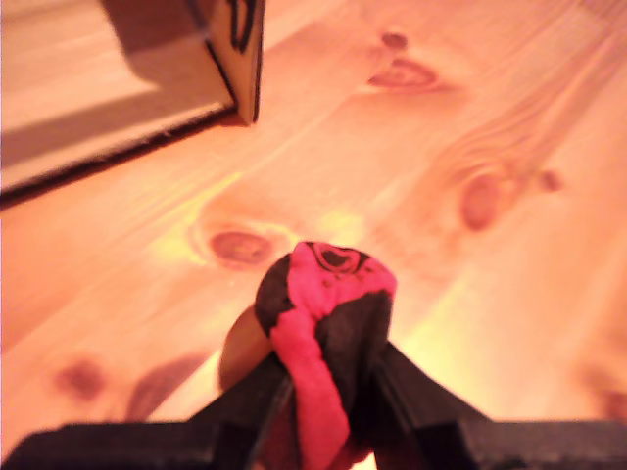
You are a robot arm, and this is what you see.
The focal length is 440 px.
Quick one: depth of the spot at 255,381?
Answer:
9.3 cm.
Does the spot at 337,204 fall at a range of less than 10 cm from the camera?
Answer:
No.
whether the spot at 13,352 is farther from the viewer than the spot at 431,433
Answer:
Yes.
Would you say the spot at 233,92 or the spot at 43,298 is farther from the camera?
Answer:
The spot at 233,92.
